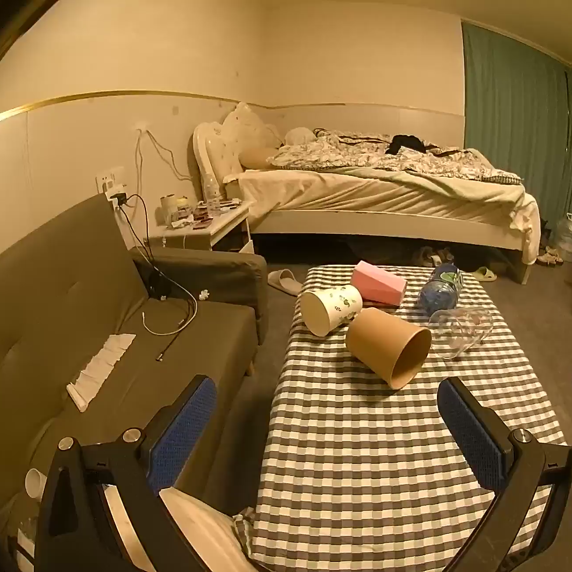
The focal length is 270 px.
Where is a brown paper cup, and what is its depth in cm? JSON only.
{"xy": [393, 346], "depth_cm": 30.6}
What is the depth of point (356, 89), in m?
2.185
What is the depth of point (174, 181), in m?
1.197
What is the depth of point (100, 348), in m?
0.658
